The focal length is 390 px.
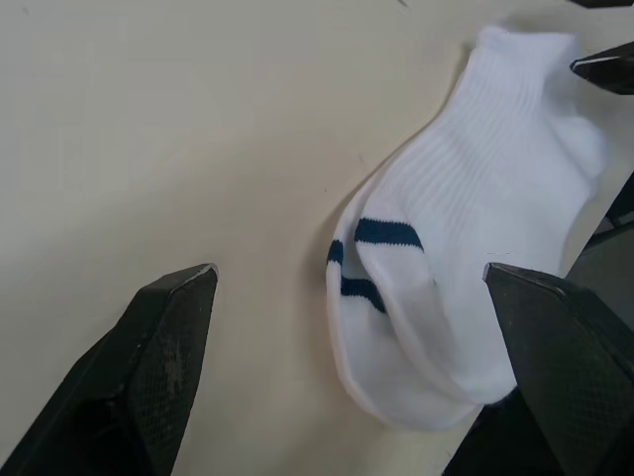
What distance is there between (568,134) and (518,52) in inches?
2.23

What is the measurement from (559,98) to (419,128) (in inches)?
4.24

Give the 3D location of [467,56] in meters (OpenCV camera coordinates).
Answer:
(0.095, -0.115, 0.245)

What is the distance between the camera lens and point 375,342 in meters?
0.13

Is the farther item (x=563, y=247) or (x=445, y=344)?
(x=563, y=247)

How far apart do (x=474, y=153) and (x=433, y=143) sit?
22 millimetres

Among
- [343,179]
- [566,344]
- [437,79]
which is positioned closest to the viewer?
[566,344]

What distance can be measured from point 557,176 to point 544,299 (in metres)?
0.17

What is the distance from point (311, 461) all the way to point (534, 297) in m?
0.08

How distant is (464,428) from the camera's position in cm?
13.2

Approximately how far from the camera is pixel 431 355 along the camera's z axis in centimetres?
12.7

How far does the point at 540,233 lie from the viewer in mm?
191

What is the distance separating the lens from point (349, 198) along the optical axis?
0.15 meters

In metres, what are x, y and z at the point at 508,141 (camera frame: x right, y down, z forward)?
(0.101, -0.051, 0.205)

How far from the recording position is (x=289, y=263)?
13.1cm

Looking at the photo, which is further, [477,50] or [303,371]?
[477,50]

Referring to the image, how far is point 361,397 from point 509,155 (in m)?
0.15

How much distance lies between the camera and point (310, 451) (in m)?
0.11

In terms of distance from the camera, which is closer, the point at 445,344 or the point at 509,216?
the point at 445,344

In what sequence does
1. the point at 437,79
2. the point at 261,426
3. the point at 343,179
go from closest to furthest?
the point at 261,426
the point at 343,179
the point at 437,79

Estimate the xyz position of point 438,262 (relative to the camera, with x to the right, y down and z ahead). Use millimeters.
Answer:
(46, 10, 149)

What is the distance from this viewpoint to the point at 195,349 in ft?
0.27

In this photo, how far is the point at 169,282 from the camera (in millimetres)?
81
